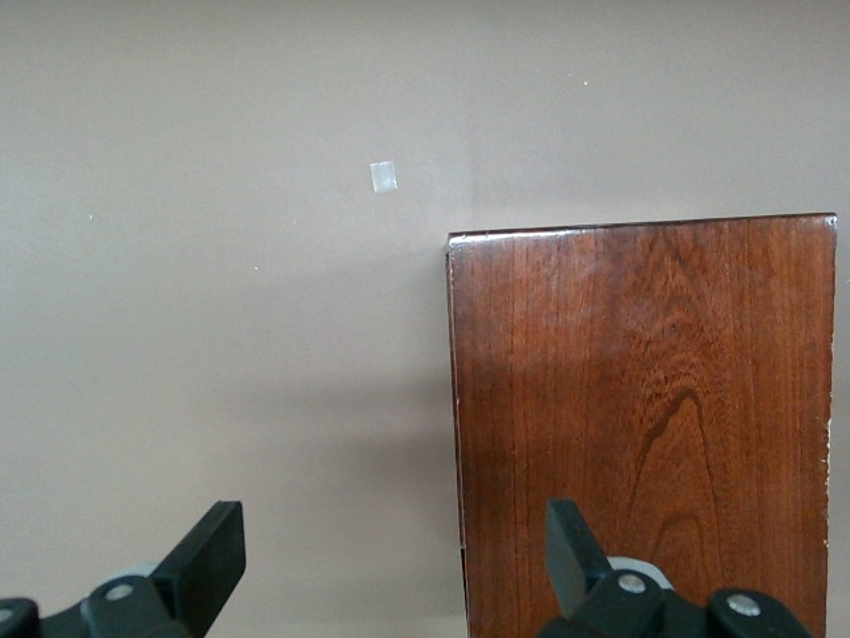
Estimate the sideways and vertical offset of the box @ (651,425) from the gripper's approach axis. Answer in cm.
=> right: 16.2 centimeters, down: 2.4 centimeters
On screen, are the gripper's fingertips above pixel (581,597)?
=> yes
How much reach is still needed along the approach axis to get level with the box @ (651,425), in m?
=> 0.186 meters
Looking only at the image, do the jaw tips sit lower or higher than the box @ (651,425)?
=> lower
